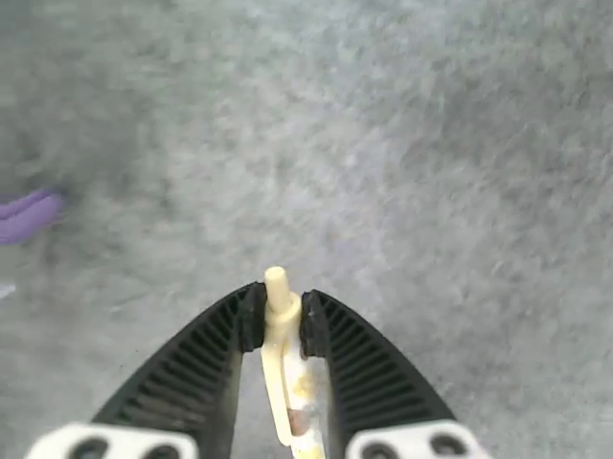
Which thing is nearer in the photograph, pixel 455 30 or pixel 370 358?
pixel 370 358

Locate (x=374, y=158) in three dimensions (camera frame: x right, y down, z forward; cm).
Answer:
(2.9, -3.6, 21.8)

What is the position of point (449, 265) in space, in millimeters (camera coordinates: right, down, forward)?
(72, 19, 234)

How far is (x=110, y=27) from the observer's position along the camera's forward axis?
7.85 inches

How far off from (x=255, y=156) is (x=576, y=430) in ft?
0.83

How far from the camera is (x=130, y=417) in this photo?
7.8 cm

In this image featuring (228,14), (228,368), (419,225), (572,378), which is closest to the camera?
(228,368)

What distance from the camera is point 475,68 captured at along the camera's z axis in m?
0.21

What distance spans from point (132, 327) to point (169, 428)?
0.587 feet

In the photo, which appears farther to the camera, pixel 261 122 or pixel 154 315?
pixel 154 315

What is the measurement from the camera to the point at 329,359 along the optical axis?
10.1 cm

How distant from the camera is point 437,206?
22.5cm

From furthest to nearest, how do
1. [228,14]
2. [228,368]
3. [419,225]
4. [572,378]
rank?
[572,378], [419,225], [228,14], [228,368]

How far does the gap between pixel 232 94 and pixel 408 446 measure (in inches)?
7.05

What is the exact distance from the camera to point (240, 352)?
0.11 meters

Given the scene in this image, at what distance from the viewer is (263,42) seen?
0.20 meters

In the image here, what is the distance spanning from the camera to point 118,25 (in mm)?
199

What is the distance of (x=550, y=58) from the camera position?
0.21 metres

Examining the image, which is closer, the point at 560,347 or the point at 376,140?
the point at 376,140

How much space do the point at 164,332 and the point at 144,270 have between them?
3.8cm

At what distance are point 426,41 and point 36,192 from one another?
0.20 m

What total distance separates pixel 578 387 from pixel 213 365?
250 millimetres

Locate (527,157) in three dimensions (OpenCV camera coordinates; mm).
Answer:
(107, -37, 219)
